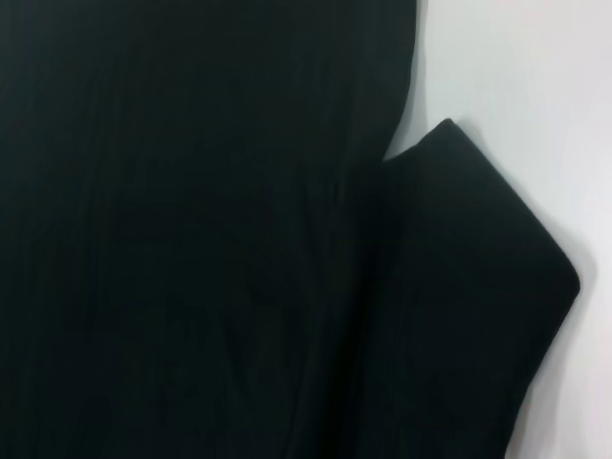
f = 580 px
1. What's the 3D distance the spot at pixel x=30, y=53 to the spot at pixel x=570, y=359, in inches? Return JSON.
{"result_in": 22.2}
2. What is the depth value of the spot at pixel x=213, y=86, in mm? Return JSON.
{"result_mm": 405}
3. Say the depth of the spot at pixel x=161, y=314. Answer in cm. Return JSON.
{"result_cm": 34.8}
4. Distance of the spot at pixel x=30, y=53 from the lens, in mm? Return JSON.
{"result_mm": 585}
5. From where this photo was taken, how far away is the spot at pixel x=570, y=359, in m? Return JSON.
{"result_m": 0.256}
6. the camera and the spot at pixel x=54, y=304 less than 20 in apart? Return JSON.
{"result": true}
